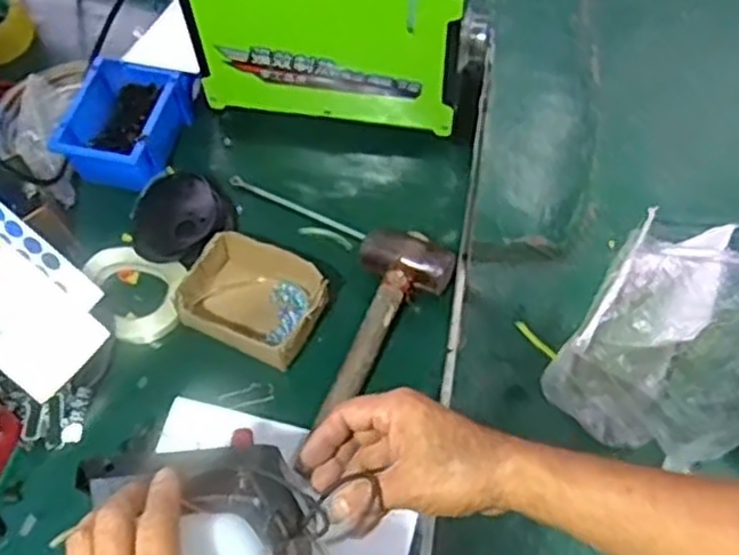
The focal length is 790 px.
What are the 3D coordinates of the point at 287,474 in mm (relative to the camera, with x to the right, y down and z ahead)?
(-56, 135, 536)

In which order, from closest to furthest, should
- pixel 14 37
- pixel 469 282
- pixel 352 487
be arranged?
pixel 352 487
pixel 14 37
pixel 469 282

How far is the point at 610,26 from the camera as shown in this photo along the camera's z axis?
208.8 cm

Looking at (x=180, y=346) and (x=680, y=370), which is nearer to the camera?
(x=180, y=346)

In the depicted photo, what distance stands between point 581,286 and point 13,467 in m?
1.238

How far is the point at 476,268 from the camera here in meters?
1.682

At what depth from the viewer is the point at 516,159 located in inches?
72.48

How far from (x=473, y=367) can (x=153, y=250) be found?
818mm

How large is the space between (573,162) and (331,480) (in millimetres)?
1460

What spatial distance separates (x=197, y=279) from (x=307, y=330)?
131 mm

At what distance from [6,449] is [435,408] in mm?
499

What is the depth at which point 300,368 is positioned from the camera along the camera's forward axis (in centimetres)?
83.8

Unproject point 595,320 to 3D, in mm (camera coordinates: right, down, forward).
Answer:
(395, 75, 1375)

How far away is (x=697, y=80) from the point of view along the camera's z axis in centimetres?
201.8

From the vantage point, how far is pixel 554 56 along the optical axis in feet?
6.532

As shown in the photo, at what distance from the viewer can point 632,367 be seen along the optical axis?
131.3cm

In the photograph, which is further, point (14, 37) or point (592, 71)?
point (592, 71)

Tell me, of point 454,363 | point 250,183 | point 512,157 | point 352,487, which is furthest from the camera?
point 512,157

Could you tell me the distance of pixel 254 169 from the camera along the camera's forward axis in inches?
38.46

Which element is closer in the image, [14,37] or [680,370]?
[14,37]

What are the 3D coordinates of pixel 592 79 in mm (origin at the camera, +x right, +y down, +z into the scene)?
(564, -500, 1993)

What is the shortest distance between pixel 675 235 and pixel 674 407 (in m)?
0.637

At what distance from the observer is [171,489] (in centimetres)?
48.5
